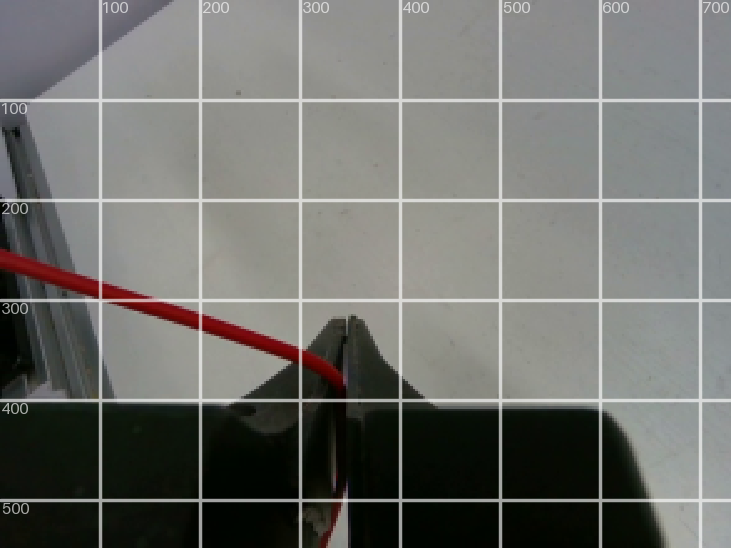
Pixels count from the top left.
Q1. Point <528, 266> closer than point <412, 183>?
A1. Yes.

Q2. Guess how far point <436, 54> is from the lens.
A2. 0.370m.

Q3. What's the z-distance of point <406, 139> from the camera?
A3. 0.336m.

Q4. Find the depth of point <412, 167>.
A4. 0.322m.

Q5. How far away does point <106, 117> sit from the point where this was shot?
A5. 0.479m.

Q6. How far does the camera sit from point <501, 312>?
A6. 0.254m.

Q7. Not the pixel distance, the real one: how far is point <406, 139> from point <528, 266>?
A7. 0.139m.

